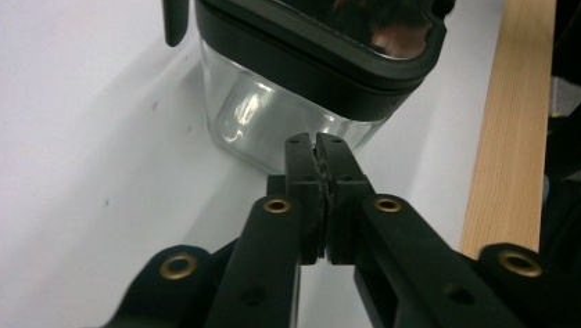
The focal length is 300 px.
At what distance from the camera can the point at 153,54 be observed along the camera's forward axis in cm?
16.9

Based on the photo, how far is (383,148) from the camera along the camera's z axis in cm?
17.6

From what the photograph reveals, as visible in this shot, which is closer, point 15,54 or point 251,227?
point 251,227

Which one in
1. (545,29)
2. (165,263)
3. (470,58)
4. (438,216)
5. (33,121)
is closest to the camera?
(165,263)

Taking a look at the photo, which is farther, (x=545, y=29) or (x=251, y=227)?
(x=545, y=29)

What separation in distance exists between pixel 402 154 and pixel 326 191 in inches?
4.26

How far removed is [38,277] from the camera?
0.375ft

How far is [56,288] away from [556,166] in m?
0.473

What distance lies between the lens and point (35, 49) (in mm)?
155

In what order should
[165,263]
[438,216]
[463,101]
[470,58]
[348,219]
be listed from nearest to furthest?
[165,263]
[348,219]
[438,216]
[463,101]
[470,58]

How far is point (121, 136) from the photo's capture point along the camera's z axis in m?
0.145

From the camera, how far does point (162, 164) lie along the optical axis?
0.144 m

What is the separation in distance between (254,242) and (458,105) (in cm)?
19.6

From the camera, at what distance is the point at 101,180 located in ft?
0.441

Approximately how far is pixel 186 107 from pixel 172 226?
0.064 metres

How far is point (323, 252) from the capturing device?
8.6cm

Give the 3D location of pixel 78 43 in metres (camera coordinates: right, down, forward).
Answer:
(-0.116, -0.066, 0.162)

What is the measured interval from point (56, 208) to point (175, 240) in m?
0.051

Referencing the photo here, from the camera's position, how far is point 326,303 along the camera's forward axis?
0.134m

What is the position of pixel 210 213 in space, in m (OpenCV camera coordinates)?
(-0.037, 0.023, 0.139)

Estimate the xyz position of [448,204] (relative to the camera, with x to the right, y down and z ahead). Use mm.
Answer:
(89, 23, 169)

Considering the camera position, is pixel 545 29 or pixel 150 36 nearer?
pixel 150 36

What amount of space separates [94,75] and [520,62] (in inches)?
12.71
